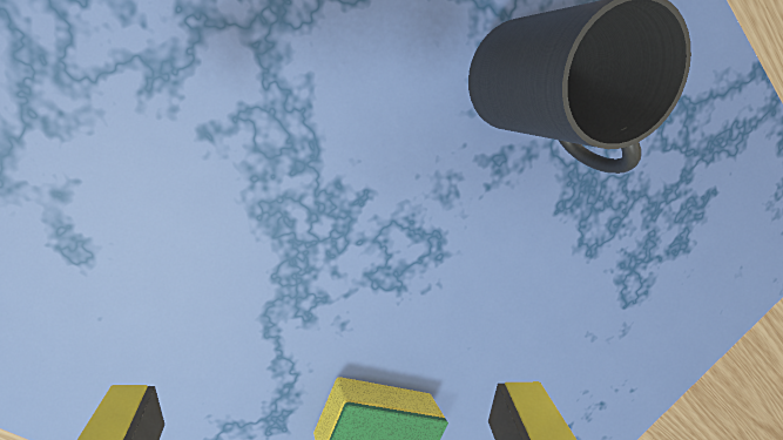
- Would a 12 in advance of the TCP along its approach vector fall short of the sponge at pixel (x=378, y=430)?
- No
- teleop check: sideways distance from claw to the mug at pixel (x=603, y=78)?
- 18.6 cm to the right
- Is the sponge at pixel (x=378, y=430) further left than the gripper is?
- No
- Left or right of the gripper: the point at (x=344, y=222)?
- Right
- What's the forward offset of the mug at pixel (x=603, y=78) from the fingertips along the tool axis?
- 22.0 cm
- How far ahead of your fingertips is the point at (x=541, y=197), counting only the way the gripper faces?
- 24.7 cm
